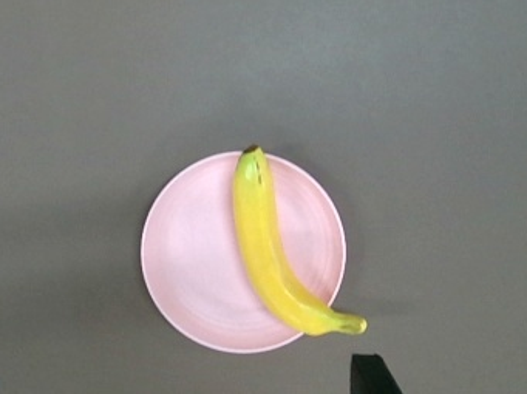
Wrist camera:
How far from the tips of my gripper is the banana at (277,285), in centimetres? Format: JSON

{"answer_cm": 42.0}

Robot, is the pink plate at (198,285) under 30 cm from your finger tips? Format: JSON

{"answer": false}

